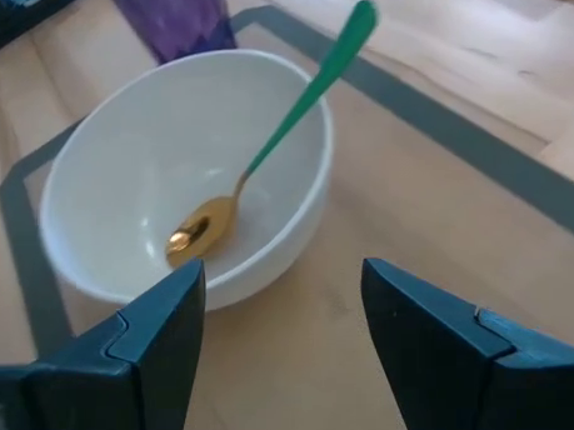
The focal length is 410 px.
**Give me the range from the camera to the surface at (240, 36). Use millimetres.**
358 mm.

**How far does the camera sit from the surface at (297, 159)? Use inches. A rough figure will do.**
8 in.

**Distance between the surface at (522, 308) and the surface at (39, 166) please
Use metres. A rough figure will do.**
0.36 m.

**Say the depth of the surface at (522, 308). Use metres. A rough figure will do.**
0.19 m.

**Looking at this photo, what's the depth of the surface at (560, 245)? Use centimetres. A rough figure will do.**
20 cm.

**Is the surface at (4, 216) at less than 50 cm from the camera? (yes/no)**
Yes.

